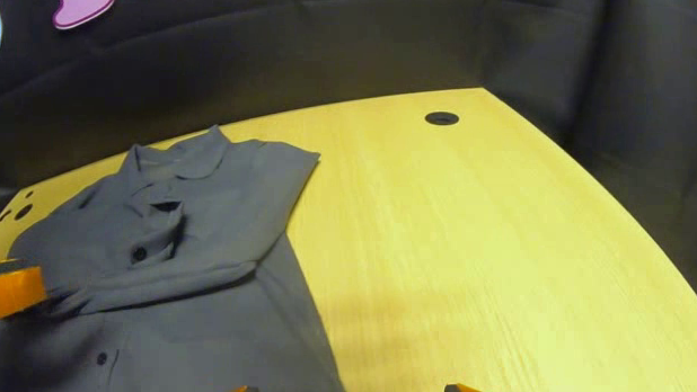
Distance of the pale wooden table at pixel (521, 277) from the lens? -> 27.7 centimetres
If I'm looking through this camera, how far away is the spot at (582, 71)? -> 55.5 centimetres
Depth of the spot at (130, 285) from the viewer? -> 28.1 centimetres
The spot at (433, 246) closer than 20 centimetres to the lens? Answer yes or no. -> no
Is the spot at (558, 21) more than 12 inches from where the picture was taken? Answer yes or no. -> yes
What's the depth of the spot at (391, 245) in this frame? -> 33.1 centimetres
